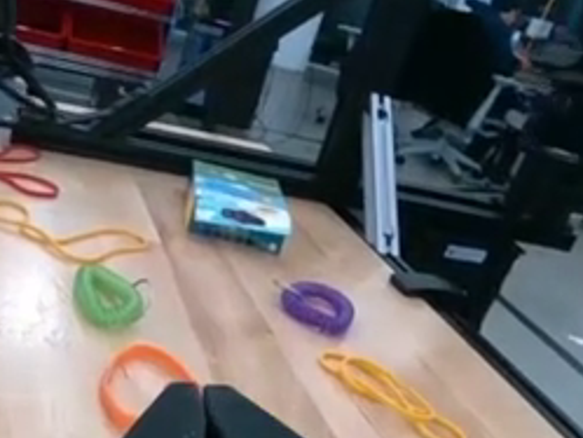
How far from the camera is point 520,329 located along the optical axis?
306.3 cm

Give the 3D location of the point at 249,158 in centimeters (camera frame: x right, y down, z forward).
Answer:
(-4.3, -5.7, 74.3)

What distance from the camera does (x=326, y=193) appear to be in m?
0.742

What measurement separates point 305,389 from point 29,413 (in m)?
0.151

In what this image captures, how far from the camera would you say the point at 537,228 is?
0.833 m

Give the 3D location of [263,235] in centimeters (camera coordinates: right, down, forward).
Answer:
(-2.2, 1.2, 55.8)

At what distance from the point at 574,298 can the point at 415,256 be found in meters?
3.007

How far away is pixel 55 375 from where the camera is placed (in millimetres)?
328

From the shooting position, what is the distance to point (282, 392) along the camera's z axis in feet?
1.257

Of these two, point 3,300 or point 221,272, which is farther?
point 221,272

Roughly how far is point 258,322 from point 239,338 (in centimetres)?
3.0

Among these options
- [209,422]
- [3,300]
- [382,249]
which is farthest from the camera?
[382,249]

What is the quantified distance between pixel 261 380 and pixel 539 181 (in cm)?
51.5

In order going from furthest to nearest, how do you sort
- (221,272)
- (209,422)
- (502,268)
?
1. (502,268)
2. (221,272)
3. (209,422)

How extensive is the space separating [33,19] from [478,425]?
171.10 inches

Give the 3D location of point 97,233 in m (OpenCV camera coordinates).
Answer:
(-0.130, 0.009, 0.495)

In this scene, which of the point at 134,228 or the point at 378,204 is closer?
the point at 134,228

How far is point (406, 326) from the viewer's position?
51.9cm

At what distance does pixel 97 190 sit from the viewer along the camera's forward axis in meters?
0.579

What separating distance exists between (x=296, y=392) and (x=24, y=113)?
38.1 centimetres

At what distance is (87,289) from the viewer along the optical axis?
0.409 meters

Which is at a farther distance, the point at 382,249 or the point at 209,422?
the point at 382,249

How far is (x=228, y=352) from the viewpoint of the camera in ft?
1.329
